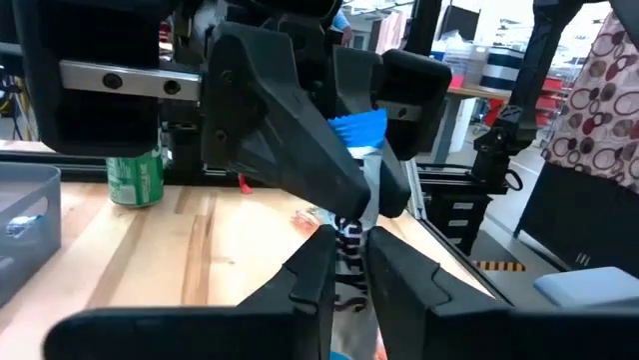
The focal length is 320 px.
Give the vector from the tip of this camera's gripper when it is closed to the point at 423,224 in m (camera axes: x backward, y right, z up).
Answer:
(-0.396, 0.148, -0.046)

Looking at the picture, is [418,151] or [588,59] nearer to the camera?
[418,151]

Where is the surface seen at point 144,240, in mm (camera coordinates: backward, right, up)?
(-367, -203, -65)

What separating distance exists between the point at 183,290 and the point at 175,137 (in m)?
0.272

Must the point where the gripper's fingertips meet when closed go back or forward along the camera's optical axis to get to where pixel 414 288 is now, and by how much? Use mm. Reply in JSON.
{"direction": "back", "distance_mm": 44}

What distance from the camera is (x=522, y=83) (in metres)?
0.624

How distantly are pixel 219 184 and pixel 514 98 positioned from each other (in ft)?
1.934

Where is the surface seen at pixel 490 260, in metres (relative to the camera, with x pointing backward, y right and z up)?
(-2.009, 1.051, -0.483)

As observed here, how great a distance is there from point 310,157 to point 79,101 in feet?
0.305

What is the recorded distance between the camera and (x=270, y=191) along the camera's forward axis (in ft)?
1.761

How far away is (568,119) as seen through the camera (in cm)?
206.6

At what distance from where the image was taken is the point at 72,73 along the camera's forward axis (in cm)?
11.2

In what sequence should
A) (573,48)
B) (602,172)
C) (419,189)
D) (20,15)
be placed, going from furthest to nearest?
(573,48)
(602,172)
(419,189)
(20,15)

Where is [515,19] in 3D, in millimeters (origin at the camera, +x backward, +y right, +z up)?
(-3472, 2096, 1771)

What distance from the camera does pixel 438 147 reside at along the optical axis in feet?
7.846

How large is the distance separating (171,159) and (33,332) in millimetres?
307

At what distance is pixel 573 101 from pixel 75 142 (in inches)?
102.90

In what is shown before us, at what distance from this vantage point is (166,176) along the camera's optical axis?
19.86 inches

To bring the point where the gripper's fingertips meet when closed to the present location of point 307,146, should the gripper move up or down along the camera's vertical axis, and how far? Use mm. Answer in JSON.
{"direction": "up", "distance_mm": 31}

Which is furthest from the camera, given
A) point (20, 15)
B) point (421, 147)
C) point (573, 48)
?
point (573, 48)

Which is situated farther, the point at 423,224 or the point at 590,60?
the point at 590,60

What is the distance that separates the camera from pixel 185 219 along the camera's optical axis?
420 mm

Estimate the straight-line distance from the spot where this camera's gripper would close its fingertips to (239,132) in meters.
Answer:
0.063

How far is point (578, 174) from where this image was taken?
1.976 m

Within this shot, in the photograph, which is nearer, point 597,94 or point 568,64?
point 597,94

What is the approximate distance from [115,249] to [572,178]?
244.7 cm

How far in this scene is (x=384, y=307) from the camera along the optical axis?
85 mm
